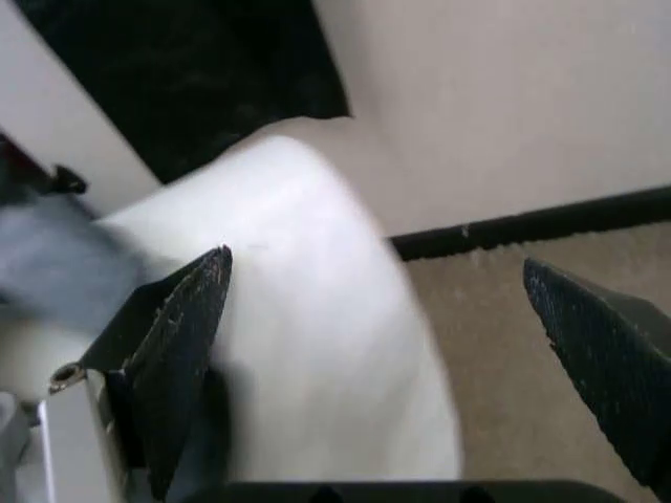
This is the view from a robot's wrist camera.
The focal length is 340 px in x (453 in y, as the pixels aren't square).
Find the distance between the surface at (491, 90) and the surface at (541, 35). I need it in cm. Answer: 6.3
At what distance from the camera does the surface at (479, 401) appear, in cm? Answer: 49.5
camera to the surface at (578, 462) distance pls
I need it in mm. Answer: 409
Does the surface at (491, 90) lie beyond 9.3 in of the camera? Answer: Yes.
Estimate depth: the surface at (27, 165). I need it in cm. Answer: 68.5
